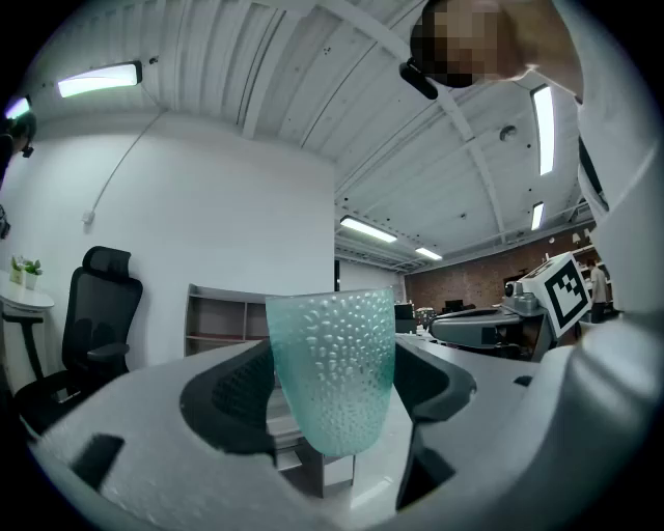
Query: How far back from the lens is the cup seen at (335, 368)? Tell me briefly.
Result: The cup seen at (335, 368) appears at a camera distance of 6.6 cm.
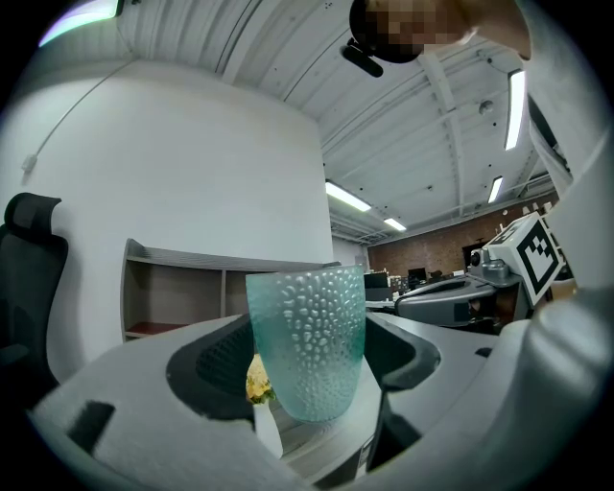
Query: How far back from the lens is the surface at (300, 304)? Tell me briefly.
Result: The surface at (300, 304) appears at a camera distance of 8.4 cm.
